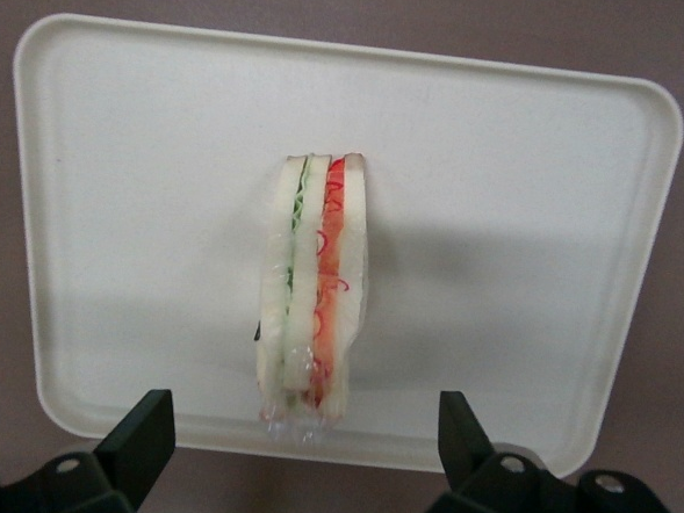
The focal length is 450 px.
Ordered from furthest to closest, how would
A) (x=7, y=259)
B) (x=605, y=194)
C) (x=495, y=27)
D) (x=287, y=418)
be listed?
(x=7, y=259)
(x=605, y=194)
(x=495, y=27)
(x=287, y=418)

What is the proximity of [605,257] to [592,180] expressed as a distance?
5.0cm

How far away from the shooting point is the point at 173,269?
290 millimetres

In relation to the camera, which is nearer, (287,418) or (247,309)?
(287,418)

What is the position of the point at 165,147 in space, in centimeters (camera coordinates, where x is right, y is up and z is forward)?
(-10.6, 6.5, 27.0)

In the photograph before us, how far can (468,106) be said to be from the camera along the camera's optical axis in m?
0.261

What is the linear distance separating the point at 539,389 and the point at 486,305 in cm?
7.3

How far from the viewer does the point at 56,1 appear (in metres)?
0.253

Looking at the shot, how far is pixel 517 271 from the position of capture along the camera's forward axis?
285 mm

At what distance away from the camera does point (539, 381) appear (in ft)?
0.999

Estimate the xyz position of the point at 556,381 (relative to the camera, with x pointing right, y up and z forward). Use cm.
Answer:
(14.6, -8.5, 30.4)

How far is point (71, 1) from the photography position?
0.253 m

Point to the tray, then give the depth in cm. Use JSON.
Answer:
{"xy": [503, 259], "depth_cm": 28.3}

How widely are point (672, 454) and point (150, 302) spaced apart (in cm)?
37.7

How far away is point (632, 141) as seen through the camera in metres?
0.264

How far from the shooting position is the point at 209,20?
254mm

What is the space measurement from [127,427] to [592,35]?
292 millimetres
